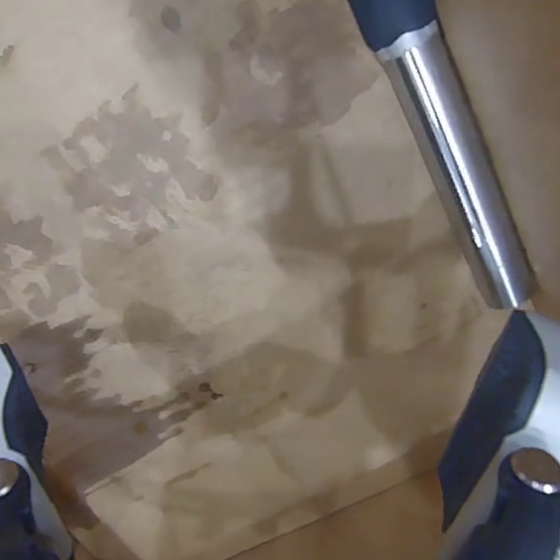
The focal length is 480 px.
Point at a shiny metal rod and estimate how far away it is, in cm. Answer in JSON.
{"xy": [438, 121], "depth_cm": 14.2}
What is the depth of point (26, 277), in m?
0.17
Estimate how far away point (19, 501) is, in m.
0.08
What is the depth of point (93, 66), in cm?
14.1
